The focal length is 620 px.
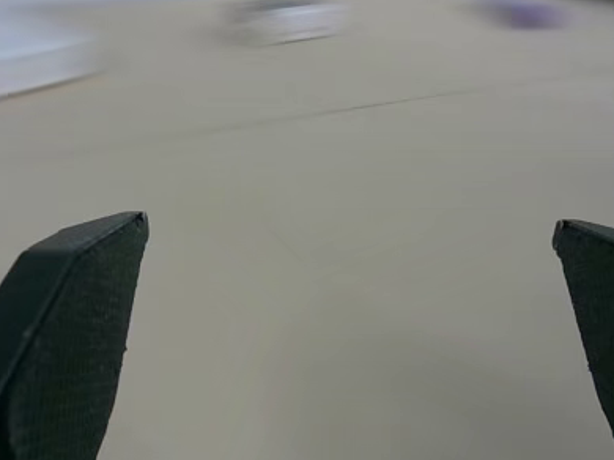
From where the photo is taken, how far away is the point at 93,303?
0.254ft

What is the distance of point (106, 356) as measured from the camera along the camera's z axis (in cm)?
8.1

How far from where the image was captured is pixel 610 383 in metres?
0.085

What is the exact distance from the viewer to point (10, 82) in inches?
15.09

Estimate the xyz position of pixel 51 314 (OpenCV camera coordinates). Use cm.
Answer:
(-2.7, 0.9, 6.6)

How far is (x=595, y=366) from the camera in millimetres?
89

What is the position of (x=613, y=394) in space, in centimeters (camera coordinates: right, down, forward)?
(4.1, 2.2, 8.4)

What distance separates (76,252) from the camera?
0.076 metres

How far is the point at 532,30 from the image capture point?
49.3 cm

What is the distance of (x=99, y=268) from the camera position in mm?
81

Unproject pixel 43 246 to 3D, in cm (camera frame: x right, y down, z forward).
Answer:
(-3.3, 0.2, 7.8)

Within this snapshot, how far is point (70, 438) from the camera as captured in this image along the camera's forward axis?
0.232 ft
